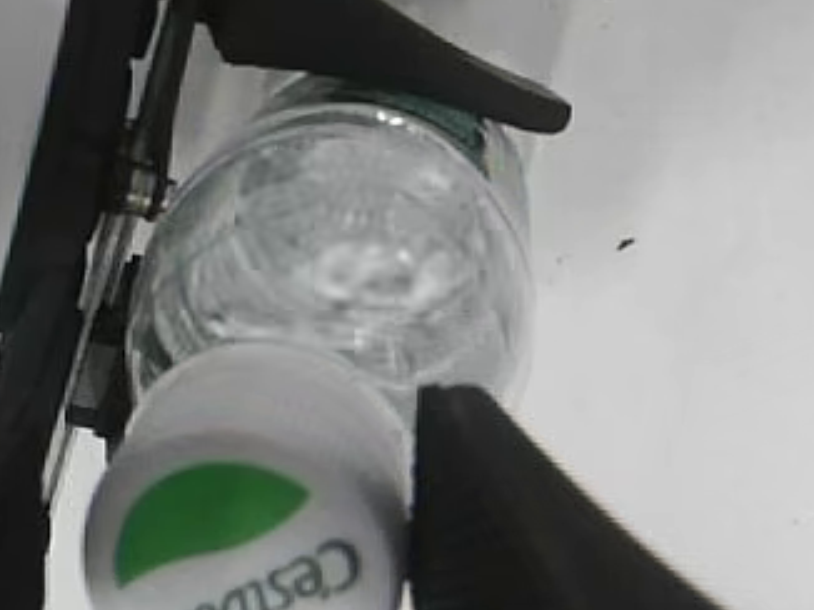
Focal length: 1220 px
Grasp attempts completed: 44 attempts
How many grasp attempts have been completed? 44 attempts have been completed.
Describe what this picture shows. A clear bottle with a white cap marked with a green shape sits between black gripper fingers above a pale surface.
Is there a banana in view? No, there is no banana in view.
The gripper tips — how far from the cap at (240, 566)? 1.3 cm
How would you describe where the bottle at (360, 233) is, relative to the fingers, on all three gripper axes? right by 1.9 cm, then up by 0.2 cm, then forward by 5.3 cm
